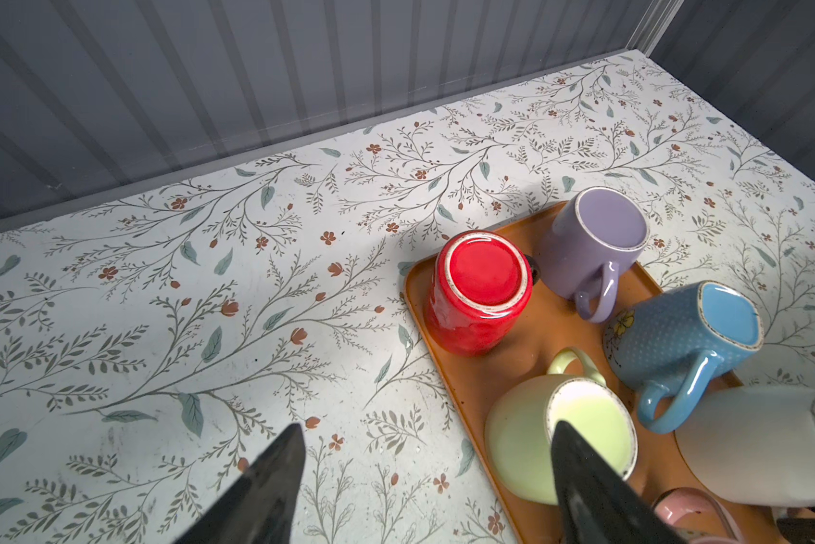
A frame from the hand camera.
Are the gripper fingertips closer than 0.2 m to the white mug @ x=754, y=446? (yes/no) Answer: no
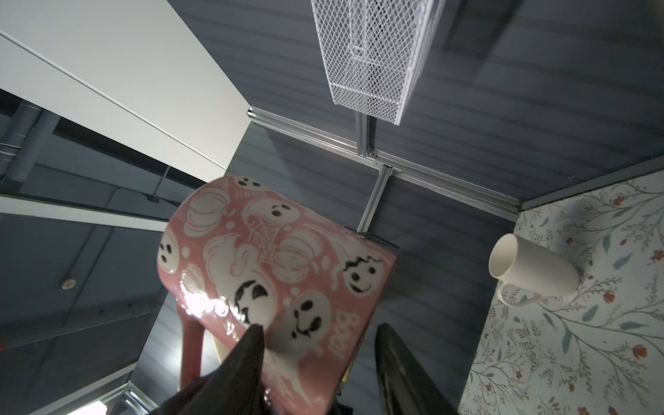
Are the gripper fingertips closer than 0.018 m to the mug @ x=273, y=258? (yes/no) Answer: no
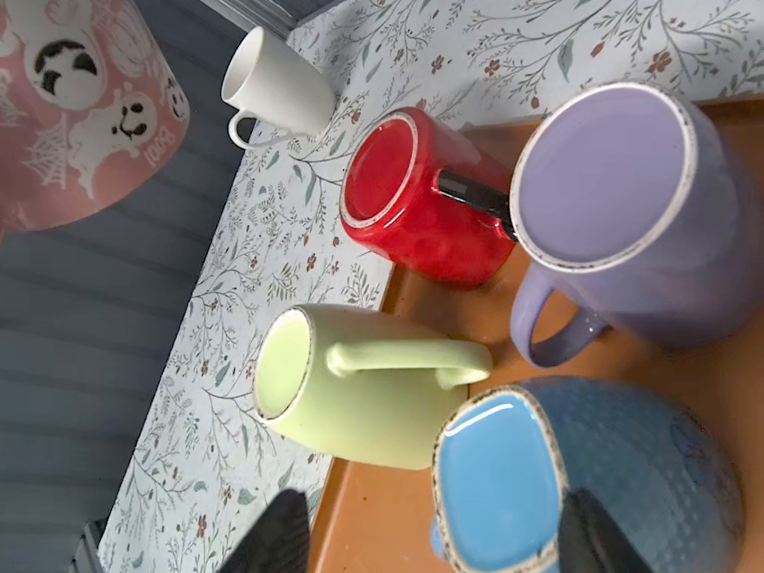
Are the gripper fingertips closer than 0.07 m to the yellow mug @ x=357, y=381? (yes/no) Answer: no
